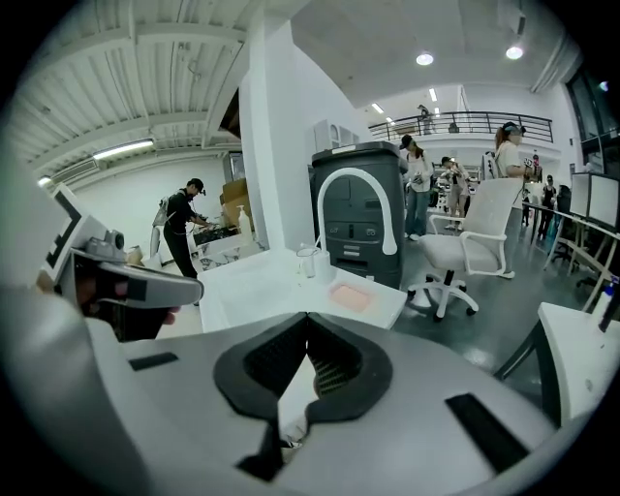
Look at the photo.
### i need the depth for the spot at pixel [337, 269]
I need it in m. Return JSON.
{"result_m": 0.527}

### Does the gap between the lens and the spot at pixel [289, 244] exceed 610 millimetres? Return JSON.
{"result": true}

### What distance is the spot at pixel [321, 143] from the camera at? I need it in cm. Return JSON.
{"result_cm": 191.6}

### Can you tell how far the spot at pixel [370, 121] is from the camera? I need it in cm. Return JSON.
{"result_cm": 444.7}

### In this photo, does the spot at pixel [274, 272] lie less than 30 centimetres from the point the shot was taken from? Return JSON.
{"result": false}

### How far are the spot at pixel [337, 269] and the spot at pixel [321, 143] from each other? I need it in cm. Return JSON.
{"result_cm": 209.1}

